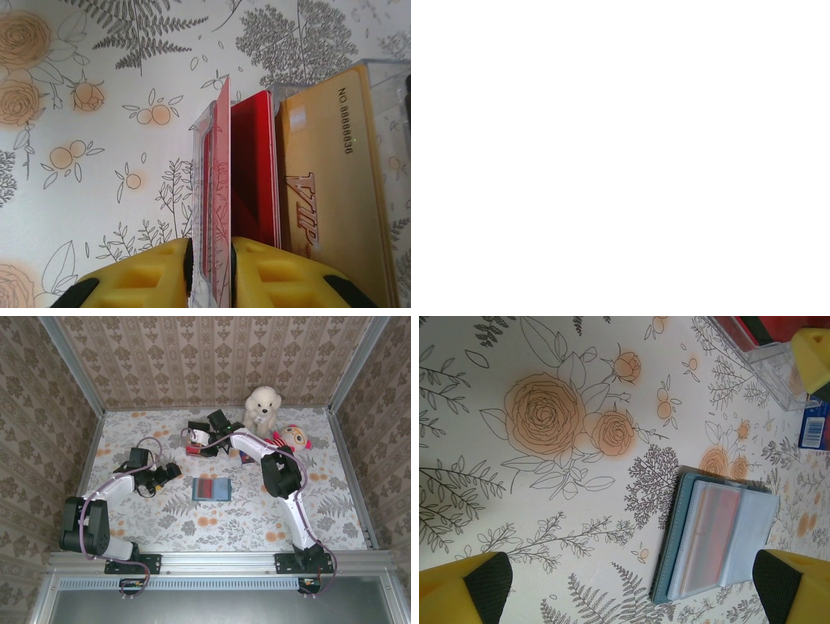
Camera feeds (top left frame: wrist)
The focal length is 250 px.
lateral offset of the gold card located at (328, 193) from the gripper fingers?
My estimate is 4.0 centimeters right.

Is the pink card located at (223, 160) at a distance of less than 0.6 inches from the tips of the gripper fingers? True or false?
False.

